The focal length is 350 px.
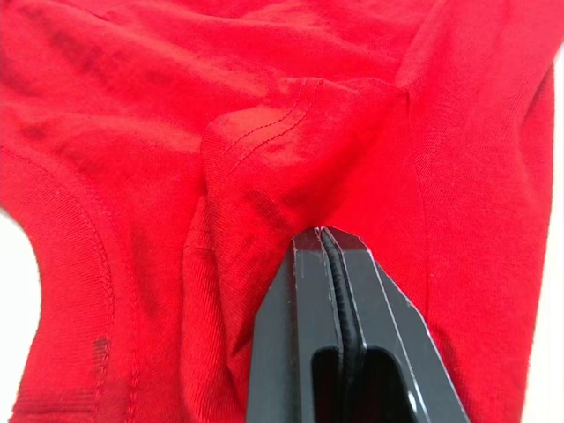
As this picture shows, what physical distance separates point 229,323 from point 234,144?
0.157ft

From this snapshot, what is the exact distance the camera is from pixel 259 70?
0.132m

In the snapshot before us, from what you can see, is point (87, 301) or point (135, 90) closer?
point (87, 301)

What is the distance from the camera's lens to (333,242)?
0.246 feet

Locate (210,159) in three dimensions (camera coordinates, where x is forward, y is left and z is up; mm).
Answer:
(97, 20, 14)

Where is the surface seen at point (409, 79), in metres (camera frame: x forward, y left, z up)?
(0.116, -0.043, 0.044)

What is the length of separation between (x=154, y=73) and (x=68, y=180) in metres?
0.052

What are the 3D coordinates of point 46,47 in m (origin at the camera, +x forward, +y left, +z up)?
(0.153, 0.105, 0.073)

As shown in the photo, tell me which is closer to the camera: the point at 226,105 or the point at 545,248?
the point at 545,248

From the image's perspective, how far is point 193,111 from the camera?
123mm

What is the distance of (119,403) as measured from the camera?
0.243 feet

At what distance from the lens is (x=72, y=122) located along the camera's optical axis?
0.126 meters

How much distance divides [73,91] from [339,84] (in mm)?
106

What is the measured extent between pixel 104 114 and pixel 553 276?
15.1 cm

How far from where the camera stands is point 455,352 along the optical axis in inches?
2.81

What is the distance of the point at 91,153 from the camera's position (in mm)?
115

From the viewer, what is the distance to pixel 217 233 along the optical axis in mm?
85

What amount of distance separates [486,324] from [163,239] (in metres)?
0.082

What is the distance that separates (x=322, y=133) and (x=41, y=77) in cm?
12.6

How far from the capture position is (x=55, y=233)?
3.93 inches

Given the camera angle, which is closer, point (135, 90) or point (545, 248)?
point (545, 248)
